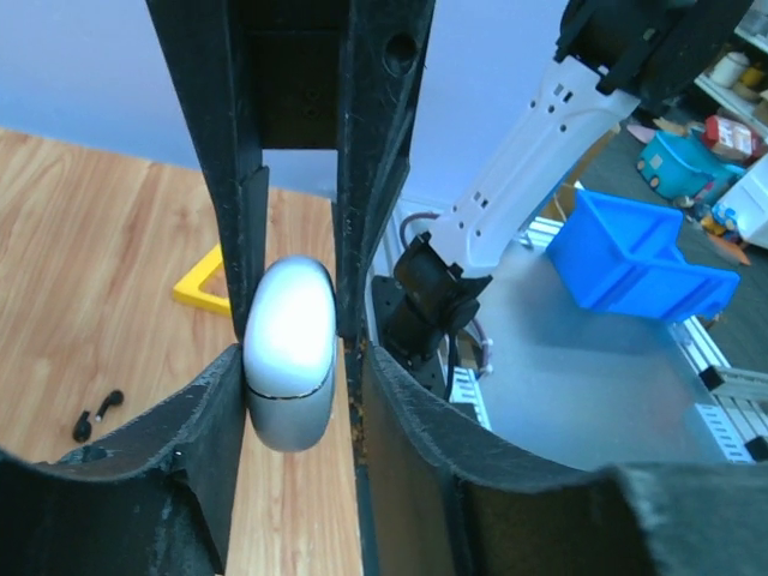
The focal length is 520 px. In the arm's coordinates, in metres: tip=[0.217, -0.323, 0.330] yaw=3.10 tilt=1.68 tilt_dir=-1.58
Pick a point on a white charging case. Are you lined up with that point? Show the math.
White charging case: at (292, 317)
Where the gripper would land if lowered straight down: (305, 353)
Error right in the image ≈ -0.009 m
Error up in the image ≈ -0.007 m, after correcting for the viewing angle (in raw pixels, the point is above the landing spot)
Image right, in the arm's axes = (cos(yaw), sin(yaw)) = (cos(3.10), sin(3.10)) = (-0.999, 0.042)
Image up, in the arm's axes = (-sin(yaw), cos(yaw)) = (-0.042, -0.999)
Move = error right * image right + error up * image up = -0.009 * (-0.999, 0.042) + (-0.007) * (-0.042, -0.999) = (0.009, 0.007) m
Goal = tip + move = (0.217, -0.323) + (0.009, 0.007) = (0.226, -0.316) m
Length of the move = sqrt(0.009^2 + 0.007^2) = 0.011 m
Lined up (within 0.02 m)? 0.011 < 0.02, so yes
